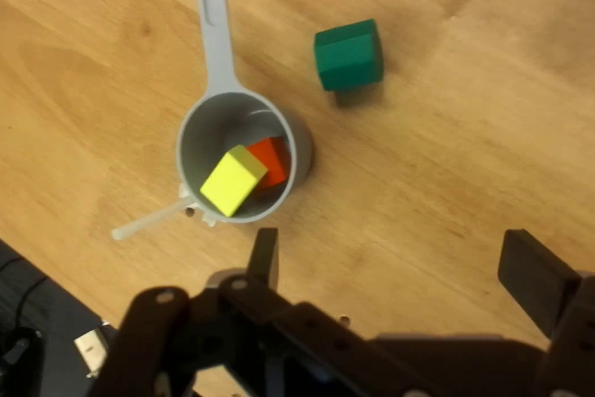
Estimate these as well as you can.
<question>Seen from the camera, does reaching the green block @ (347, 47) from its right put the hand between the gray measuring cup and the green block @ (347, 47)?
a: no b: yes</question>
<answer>a</answer>
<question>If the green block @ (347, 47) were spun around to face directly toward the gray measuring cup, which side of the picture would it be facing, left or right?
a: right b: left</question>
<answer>b</answer>
